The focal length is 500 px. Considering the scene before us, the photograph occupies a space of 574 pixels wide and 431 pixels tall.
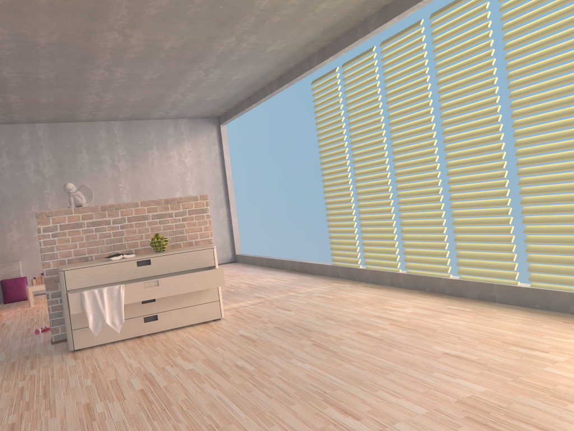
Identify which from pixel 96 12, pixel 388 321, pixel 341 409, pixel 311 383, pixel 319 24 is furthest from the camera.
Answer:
pixel 319 24

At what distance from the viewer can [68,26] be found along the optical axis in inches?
154

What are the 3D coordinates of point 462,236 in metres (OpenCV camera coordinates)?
(1.36, 0.16, 3.85)

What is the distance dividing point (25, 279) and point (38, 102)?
2.47m

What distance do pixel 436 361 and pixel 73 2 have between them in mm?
3332

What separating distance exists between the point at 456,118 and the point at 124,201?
551 centimetres

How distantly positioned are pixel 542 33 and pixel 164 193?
613 cm

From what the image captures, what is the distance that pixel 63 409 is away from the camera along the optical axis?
2.47 metres

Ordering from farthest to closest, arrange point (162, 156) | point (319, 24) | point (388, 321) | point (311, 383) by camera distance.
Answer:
point (162, 156) > point (319, 24) > point (388, 321) > point (311, 383)

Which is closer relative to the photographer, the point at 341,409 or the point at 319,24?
the point at 341,409

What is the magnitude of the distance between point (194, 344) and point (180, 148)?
5234 millimetres

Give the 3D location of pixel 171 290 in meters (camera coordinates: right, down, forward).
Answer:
(-0.86, 0.56, 3.69)

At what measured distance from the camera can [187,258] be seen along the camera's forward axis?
3.97m

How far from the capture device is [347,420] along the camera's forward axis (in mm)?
1981

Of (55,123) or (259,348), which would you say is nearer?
(259,348)

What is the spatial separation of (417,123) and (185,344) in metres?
2.53

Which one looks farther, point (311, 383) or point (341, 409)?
point (311, 383)

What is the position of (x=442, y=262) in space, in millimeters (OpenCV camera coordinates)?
(1271, 382, 4062)

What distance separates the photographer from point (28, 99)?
588cm

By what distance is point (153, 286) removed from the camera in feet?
12.0

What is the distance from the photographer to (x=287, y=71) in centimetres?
600

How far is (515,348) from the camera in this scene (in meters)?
2.58

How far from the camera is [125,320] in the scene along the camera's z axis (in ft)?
12.3
